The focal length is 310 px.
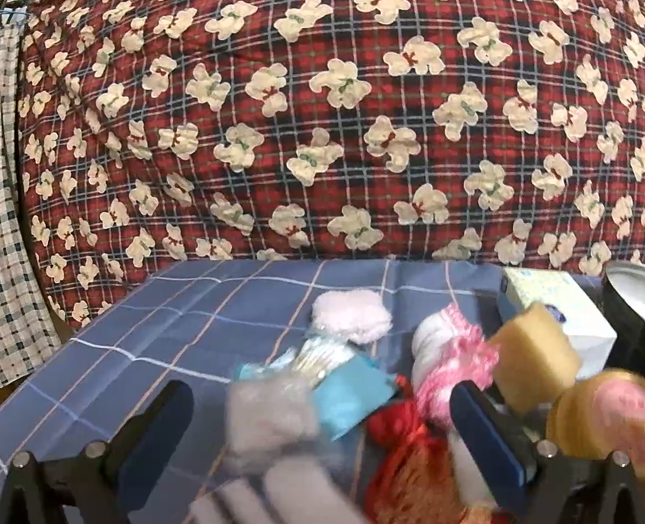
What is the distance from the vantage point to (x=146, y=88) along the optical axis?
388mm

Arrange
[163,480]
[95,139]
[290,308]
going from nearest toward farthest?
1. [163,480]
2. [290,308]
3. [95,139]

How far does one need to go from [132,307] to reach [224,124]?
287 millimetres

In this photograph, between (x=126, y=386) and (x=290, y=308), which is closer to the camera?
(x=126, y=386)

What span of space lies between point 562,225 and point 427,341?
1.201 ft

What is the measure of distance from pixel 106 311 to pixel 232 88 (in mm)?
359

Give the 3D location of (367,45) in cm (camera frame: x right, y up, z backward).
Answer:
(5.7, 28.1, -32.5)

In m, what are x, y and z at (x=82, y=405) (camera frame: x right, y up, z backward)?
(-0.217, -0.121, -0.192)

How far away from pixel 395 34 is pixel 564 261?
43.2 cm

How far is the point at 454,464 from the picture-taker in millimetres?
119

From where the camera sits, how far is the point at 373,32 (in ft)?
1.030

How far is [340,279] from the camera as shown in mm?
404

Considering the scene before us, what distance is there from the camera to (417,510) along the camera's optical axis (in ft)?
0.329

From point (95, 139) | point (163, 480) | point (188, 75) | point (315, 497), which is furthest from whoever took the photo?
point (95, 139)

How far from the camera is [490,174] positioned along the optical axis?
0.367 metres

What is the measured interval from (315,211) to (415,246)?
0.507 feet

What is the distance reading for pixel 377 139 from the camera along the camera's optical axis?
0.374m

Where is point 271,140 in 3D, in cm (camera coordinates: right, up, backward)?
(-6.9, 16.8, -40.0)

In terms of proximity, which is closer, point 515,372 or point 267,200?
point 515,372

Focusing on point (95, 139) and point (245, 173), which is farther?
point (95, 139)

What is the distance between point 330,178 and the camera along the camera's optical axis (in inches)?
16.07

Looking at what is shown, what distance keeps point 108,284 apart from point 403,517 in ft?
2.366

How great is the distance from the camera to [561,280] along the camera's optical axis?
0.835 feet
